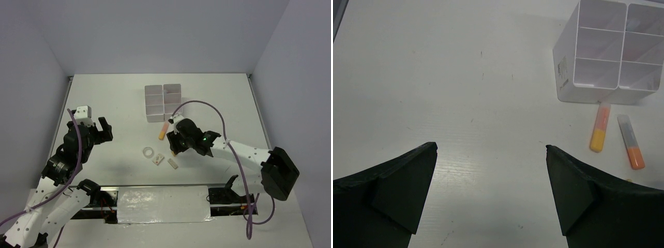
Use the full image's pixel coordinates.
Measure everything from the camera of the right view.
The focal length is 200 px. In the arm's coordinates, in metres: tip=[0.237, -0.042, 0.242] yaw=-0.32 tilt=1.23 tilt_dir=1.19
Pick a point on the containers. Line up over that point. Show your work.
Containers: at (565, 67)
Going straight down, the gripper lands at: (473, 178)
Offset right in the image ~ 0.169 m
Offset up in the image ~ 0.215 m
Image right, in the arm's axes = (cos(yaw), sin(yaw)) = (cos(-0.32), sin(-0.32)) = (0.949, -0.315)
Image up, in the arm's axes = (-sin(yaw), cos(yaw)) = (0.315, 0.949)
Move = offset right * image right + offset up * image up = 0.169 * (0.949, -0.315) + 0.215 * (0.315, 0.949) = (0.228, 0.151) m
Goal = tip + move = (0.237, -0.042) + (0.228, 0.151) = (0.465, 0.109) m
Length of the move = sqrt(0.228**2 + 0.151**2) = 0.273 m
Already lined up (within 0.02 m)? 0.273 >= 0.02, so no
